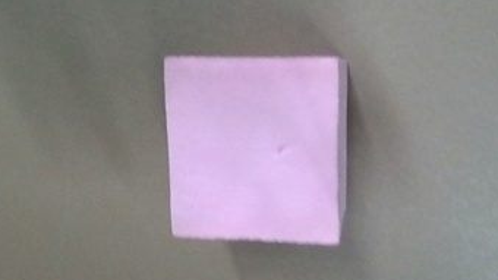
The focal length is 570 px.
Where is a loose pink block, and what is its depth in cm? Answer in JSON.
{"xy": [254, 151], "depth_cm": 19.0}
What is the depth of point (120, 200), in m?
0.263
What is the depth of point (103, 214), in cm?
26.5
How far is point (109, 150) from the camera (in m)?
0.261
